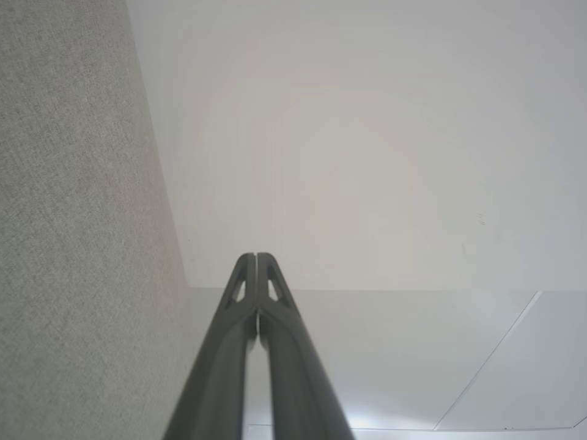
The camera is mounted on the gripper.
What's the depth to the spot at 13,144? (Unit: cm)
Along the camera's viewing axis, the spot at 13,144 is 13.2 centimeters out.
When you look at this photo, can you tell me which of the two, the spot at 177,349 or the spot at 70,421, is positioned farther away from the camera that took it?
Of the spot at 177,349 and the spot at 70,421, the more remote from the camera is the spot at 177,349.
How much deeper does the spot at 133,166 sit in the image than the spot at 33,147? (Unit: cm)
Seen from the camera, the spot at 133,166 lies further off than the spot at 33,147 by about 12.2 centimeters.
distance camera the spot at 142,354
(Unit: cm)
The spot at 142,354 lies at roughly 29.3 centimeters from the camera.
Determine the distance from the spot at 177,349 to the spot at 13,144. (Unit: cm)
The distance separating the spot at 177,349 and the spot at 13,144 is roughly 36.3 centimeters.
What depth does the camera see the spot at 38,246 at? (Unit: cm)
Seen from the camera, the spot at 38,246 lies at a depth of 15.0 centimeters.
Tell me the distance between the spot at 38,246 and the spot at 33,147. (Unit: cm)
The real-world distance between the spot at 38,246 and the spot at 33,147 is approximately 5.5 centimeters.
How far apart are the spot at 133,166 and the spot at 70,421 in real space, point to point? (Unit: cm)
The spot at 70,421 lies at a distance from the spot at 133,166 of about 20.6 centimeters.
